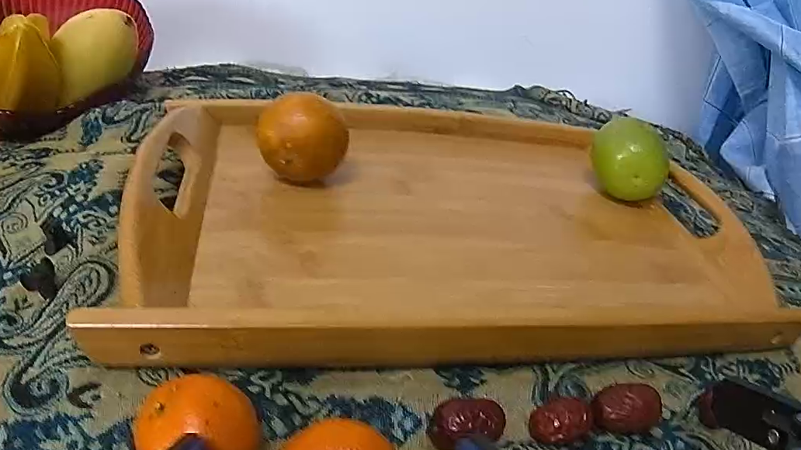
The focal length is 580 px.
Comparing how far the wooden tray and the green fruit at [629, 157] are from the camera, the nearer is the wooden tray.
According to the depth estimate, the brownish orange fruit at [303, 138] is 31 cm from the camera.
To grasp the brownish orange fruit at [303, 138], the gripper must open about 6 cm.
